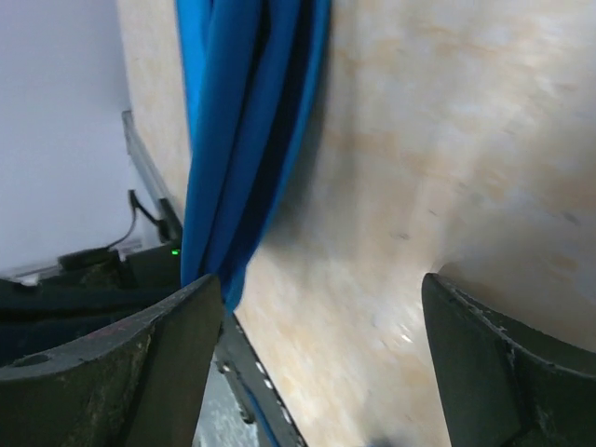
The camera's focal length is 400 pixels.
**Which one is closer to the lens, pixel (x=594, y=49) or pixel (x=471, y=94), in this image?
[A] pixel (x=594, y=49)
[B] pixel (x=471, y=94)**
A

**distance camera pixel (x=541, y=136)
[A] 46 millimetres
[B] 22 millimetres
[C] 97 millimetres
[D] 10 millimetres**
C

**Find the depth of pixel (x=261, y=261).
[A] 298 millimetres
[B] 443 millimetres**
A

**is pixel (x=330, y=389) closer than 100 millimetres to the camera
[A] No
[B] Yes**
A

